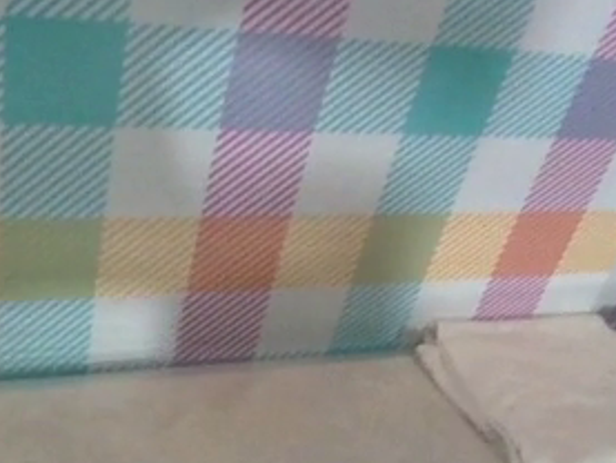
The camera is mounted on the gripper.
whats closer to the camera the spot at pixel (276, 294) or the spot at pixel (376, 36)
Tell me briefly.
The spot at pixel (376, 36) is in front.
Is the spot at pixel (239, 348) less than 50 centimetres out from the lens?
No.
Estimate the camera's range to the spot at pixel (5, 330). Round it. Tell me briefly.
77 centimetres, roughly.
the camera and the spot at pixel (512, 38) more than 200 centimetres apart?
No.
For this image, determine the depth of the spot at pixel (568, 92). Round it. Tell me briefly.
Roughly 85 centimetres.
